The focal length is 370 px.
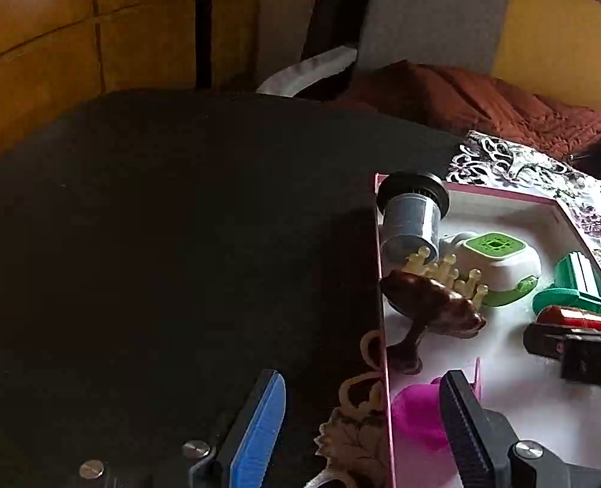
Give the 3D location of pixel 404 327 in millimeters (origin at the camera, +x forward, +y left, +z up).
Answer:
(219, -64, -52)

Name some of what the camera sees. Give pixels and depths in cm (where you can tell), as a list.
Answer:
- rust blanket (490, 101): 66.2 cm
- pink-rimmed white box (538, 197): 29.8 cm
- green-and-white case (496, 257): 20.1 cm
- grey cylinder (413, 221): 23.9 cm
- dark tabletop (160, 233): 29.4 cm
- red metal cylinder (580, 320)

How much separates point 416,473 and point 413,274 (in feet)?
0.339

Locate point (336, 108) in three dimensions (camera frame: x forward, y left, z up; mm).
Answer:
(513, -47, 198)

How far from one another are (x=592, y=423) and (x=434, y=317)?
5.23 inches

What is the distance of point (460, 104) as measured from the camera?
2.125 ft

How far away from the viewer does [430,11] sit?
31.43 inches

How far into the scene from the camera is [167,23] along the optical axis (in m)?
0.851

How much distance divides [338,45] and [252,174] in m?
0.823

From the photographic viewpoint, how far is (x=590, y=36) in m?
0.621

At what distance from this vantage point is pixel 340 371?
0.200 m

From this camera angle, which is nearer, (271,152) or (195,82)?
(271,152)

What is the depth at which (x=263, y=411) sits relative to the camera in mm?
90

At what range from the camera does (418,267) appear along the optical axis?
0.190 m

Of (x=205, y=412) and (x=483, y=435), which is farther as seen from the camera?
(x=205, y=412)

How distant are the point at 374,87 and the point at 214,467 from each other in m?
0.856

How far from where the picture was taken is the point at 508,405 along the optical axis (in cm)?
17.4

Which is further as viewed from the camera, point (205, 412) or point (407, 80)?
point (407, 80)
